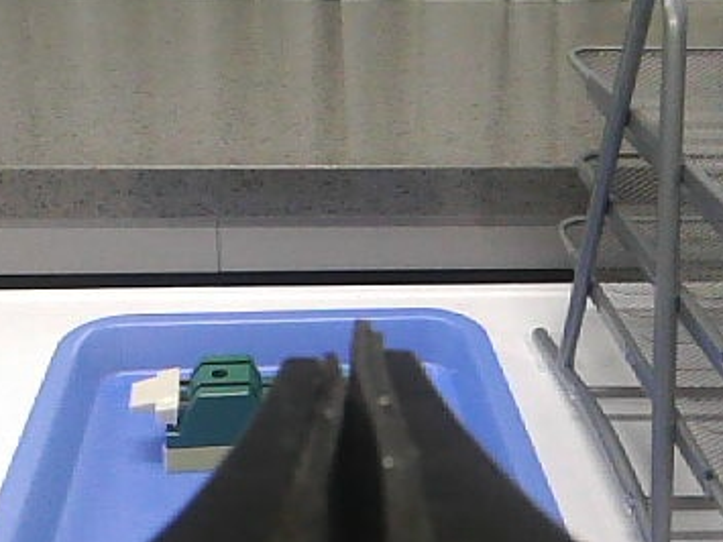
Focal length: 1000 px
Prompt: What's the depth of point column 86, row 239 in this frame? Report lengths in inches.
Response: 28.5

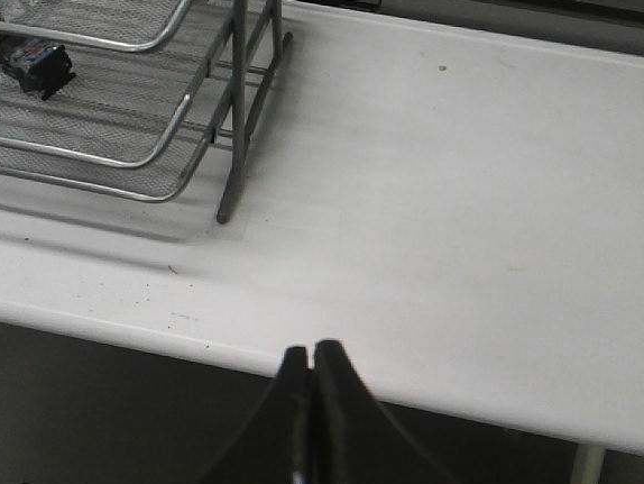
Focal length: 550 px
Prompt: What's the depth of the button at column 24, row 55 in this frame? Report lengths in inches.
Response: 14.6

